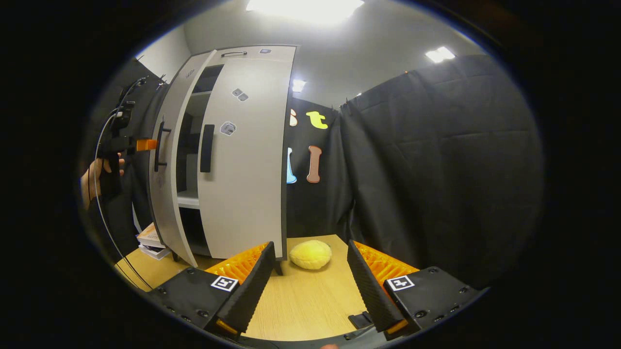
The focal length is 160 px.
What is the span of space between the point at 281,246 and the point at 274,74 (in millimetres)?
668

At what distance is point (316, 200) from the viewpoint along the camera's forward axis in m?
1.226

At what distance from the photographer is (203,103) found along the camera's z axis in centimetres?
48.2

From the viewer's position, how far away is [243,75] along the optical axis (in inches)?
14.45

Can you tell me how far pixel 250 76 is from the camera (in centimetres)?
37.7

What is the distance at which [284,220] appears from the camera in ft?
1.558

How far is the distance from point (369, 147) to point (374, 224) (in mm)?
670

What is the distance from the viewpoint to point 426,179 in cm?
69.0

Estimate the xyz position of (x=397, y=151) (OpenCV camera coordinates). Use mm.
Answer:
(565, -192, 875)

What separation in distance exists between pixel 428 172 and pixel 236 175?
905 mm

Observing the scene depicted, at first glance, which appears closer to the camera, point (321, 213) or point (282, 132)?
point (282, 132)

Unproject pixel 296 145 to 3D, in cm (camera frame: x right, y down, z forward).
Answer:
(-10.4, -27.7, 114.1)

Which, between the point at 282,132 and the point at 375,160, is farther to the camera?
the point at 375,160

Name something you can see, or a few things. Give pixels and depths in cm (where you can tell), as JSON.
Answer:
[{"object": "white shelf", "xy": [188, 199], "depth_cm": 47.1}, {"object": "wood-grain worktop", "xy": [305, 300]}, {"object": "cabinet", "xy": [227, 53]}]

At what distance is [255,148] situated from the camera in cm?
42.0

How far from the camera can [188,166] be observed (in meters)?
0.620

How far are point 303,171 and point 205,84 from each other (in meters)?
0.947

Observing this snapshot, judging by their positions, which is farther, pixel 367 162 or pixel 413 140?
pixel 367 162
